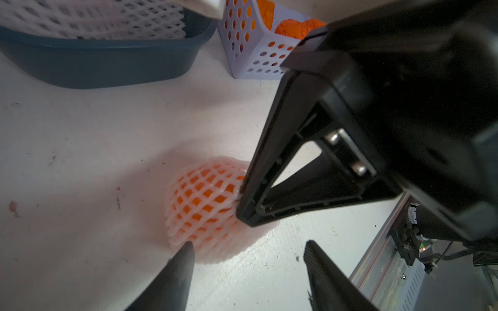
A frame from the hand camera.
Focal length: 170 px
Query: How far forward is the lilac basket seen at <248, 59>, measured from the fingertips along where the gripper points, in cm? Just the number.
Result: 15.9
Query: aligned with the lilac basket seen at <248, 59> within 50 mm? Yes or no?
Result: no
